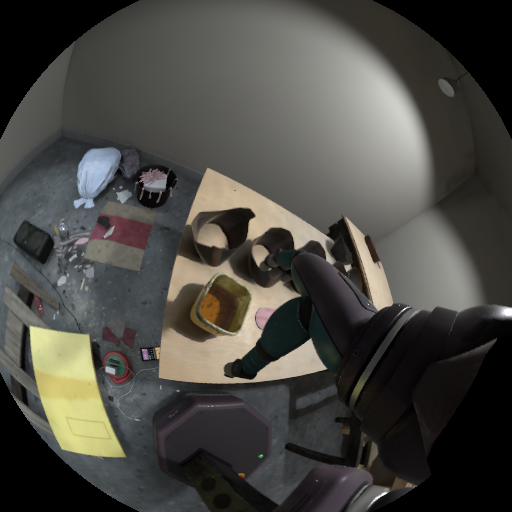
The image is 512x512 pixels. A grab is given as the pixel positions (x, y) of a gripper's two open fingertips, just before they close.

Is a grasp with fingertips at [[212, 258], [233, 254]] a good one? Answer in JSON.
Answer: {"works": false, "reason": "too_narrow"}

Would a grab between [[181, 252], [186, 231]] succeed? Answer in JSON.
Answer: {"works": false, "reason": "slips"}

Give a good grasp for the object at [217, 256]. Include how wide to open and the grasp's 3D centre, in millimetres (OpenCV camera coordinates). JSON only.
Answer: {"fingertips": [[223, 246], [223, 268]], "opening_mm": 57, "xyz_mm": [-73, 2, 378]}

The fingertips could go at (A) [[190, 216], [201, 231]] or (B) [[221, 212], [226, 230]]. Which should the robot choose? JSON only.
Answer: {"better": "A", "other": "off_balance"}

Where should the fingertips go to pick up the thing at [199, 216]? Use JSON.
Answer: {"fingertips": [[200, 211], [204, 230]]}

